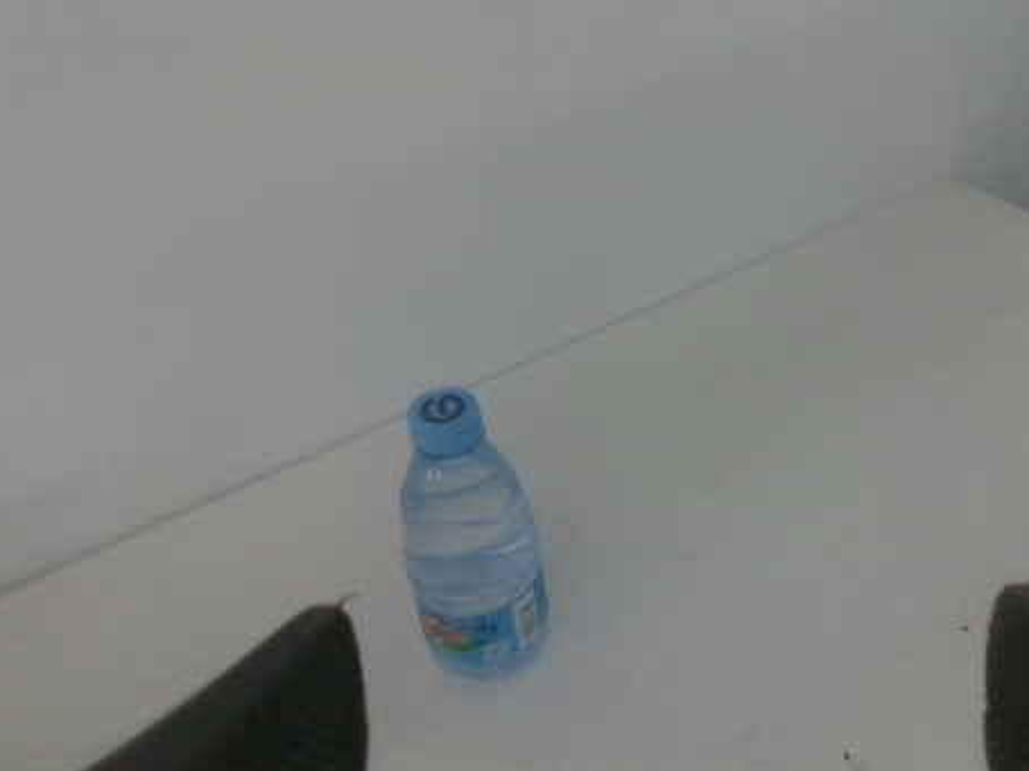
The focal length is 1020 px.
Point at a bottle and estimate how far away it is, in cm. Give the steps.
Pixel: (469, 532)
Edges: (404, 549), (531, 517)
Size in pixels = √((531 - 404)² + (549 - 517)²) = 131 px
Physical size ≈ 6.1 cm
Distance from the camera = focal length × physical size / size in pixels = 1020 × 6.1 / 131 = 47.5 cm
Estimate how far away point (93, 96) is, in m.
0.49
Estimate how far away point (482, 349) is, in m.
0.71
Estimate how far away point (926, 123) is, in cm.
85.0
